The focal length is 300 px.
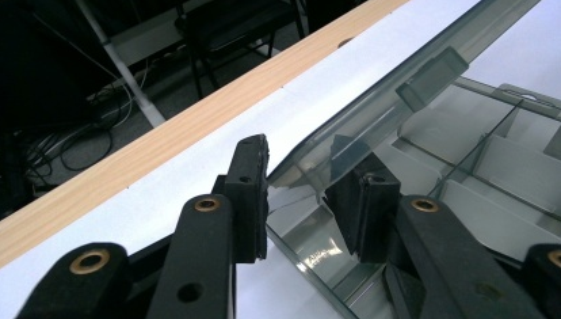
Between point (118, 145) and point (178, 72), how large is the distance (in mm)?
642

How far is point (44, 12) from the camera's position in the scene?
1287 millimetres

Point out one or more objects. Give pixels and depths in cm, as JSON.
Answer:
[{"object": "box", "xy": [506, 166], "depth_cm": 19.5}, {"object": "raised lid", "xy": [399, 84], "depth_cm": 8.8}]

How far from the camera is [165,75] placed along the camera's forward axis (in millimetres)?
1849

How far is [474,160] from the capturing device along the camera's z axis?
0.20m

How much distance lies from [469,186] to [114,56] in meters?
1.54

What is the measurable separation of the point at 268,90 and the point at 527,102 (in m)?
0.27

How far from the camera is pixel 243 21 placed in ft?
3.53

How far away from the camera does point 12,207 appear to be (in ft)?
3.89

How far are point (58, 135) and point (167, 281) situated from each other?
1.97 meters

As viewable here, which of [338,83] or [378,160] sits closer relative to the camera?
[378,160]

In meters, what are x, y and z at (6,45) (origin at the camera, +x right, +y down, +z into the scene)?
(-1.057, -0.439, 1.124)

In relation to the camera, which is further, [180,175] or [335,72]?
[335,72]

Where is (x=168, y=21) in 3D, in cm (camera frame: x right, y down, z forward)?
(-54.4, -67.3, 142.2)

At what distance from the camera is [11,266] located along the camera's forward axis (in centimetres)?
25.2

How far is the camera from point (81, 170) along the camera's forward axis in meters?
1.38

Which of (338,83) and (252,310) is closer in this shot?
(252,310)

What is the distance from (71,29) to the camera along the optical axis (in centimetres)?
137.9
